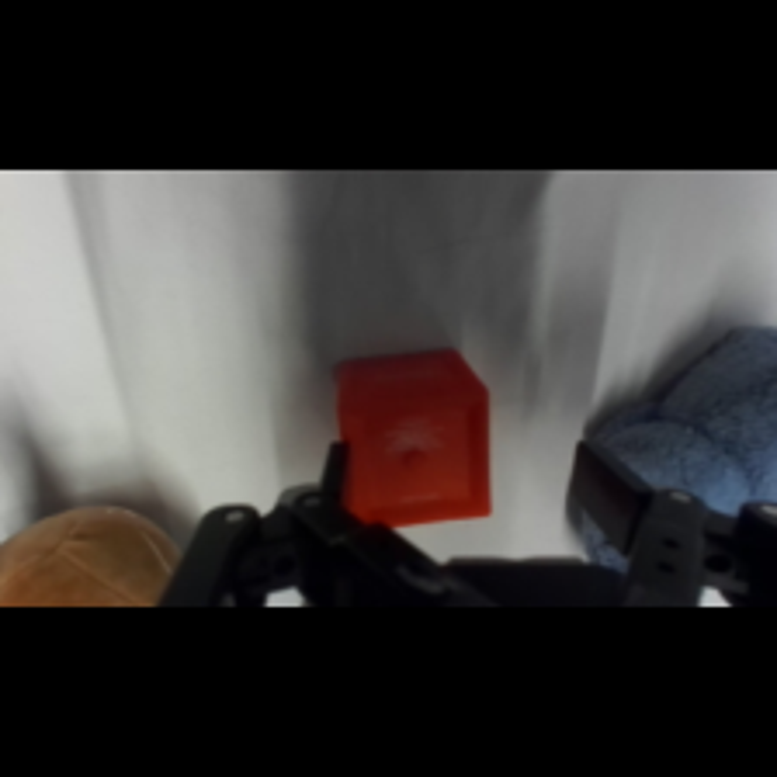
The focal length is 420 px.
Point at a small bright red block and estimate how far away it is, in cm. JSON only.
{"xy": [414, 431], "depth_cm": 16.3}
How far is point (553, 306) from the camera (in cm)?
19.6
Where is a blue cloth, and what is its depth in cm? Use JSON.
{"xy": [709, 435], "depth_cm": 17.3}
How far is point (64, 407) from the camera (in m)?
0.20
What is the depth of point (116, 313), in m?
0.19
